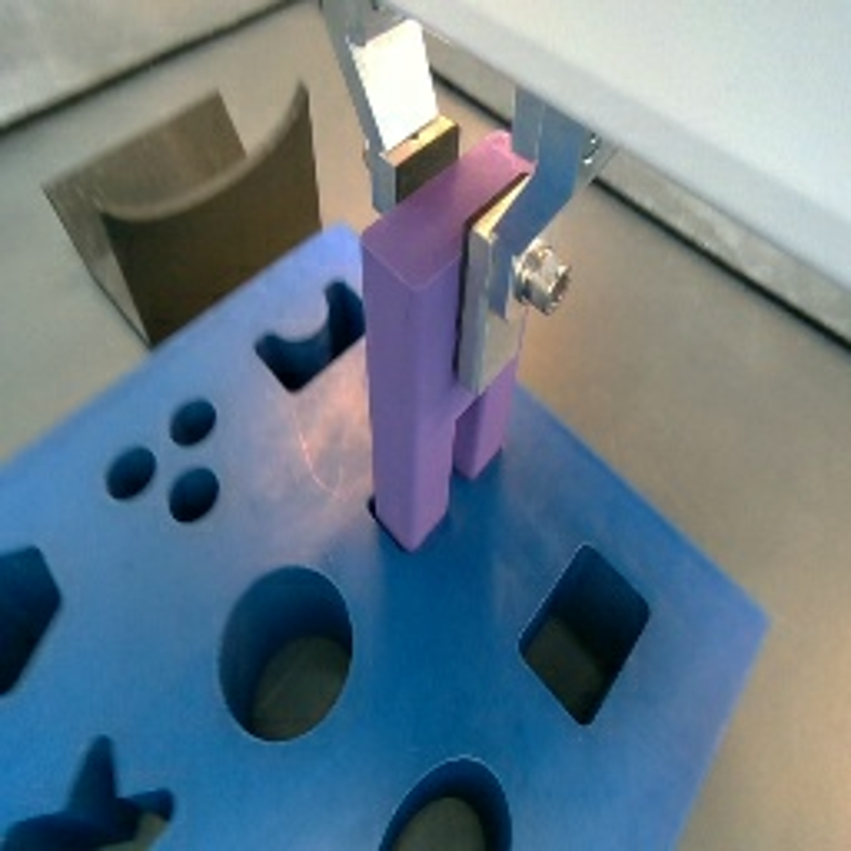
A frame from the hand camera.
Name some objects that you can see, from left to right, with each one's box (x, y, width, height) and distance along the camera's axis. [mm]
1. blue shape sorter board: [0, 229, 765, 622]; 218 mm
2. gray metal bracket: [43, 86, 276, 256]; 254 mm

